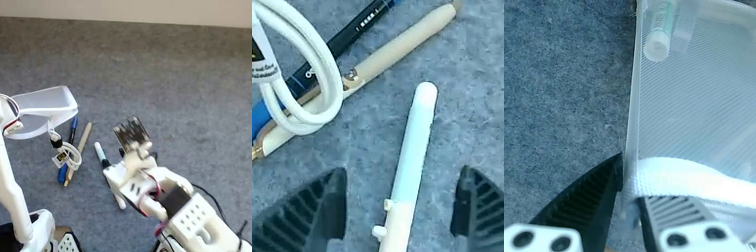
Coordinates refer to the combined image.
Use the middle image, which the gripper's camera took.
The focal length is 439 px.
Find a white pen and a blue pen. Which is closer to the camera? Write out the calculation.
White pen: pixel (416, 136), depth ≈ 21.0 cm
Blue pen: pixel (366, 18), depth ≈ 24.0 cm
Compare the depths: 21.0 < 24.0
Closer: white pen
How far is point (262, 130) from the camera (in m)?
0.22
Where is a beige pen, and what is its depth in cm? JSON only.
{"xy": [406, 38], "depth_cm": 23.1}
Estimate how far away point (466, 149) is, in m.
0.21
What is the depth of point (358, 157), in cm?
21.8
